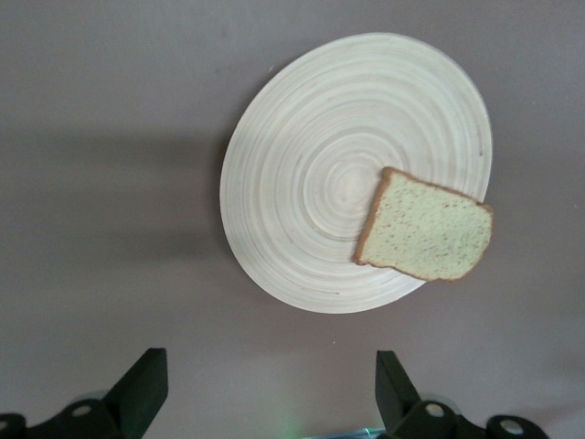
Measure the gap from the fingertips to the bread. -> 11.4 inches
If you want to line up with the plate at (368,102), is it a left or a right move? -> Right
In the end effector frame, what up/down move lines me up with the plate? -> Up: 6.5 inches
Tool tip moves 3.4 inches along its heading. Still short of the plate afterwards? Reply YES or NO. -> YES
